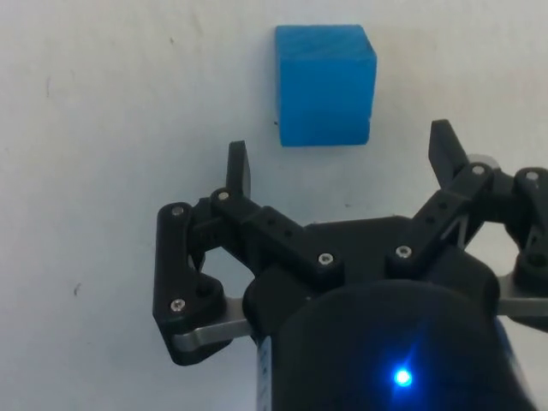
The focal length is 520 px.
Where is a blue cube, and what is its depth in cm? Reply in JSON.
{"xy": [326, 63], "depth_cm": 25.4}
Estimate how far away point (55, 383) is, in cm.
48.9
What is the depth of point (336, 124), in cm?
27.6
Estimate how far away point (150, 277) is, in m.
0.411
